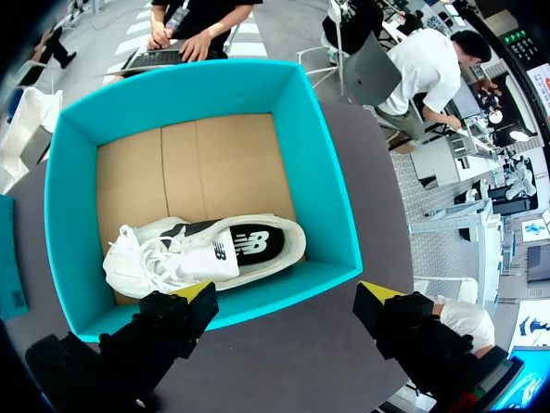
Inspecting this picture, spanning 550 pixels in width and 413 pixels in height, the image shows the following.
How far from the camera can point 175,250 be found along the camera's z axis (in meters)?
0.20

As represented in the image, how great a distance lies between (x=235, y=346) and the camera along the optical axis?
27.1 cm

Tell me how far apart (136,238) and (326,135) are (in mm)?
257

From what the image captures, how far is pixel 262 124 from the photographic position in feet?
1.13

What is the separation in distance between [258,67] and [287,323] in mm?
412

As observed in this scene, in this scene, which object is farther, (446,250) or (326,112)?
(446,250)

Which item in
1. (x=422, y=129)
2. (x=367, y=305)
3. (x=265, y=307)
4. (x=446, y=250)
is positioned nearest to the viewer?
(x=367, y=305)

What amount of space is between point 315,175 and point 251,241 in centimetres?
12.6

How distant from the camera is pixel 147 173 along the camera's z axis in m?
0.27

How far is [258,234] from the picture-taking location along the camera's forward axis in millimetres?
270

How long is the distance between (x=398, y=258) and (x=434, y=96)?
892 mm

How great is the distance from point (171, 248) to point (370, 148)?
0.47 meters

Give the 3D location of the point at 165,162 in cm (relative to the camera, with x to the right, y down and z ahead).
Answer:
(-18.3, -7.3, 28.4)

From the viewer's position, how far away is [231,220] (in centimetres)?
21.7

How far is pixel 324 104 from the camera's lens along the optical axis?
0.41m

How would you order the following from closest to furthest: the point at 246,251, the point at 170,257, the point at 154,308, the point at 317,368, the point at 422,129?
1. the point at 154,308
2. the point at 170,257
3. the point at 246,251
4. the point at 317,368
5. the point at 422,129

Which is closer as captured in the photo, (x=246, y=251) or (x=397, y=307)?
(x=397, y=307)

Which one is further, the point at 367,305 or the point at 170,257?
the point at 170,257

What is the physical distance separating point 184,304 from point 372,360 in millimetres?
534

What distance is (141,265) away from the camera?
0.592 ft

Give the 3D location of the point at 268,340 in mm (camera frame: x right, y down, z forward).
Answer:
(-15, 237, 289)

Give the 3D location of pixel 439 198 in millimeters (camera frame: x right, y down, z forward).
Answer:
(2013, -126, 1780)

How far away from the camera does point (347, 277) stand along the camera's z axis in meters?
0.20
